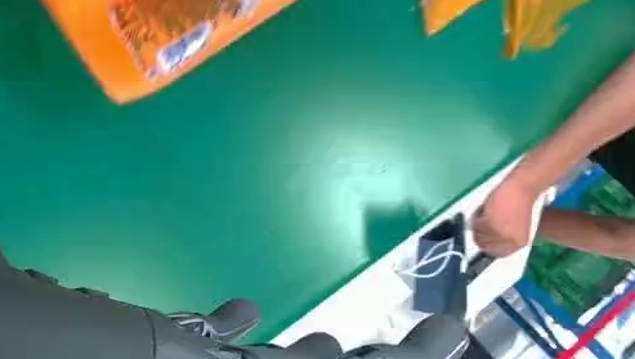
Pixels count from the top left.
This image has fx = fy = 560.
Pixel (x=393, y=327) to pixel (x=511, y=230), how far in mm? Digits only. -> 303
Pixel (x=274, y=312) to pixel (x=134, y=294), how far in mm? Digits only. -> 226
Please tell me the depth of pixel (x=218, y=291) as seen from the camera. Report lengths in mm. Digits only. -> 592
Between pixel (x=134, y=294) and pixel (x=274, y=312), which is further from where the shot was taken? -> pixel (x=274, y=312)
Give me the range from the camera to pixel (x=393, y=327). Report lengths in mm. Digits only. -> 999
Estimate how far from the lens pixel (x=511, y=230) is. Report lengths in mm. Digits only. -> 821
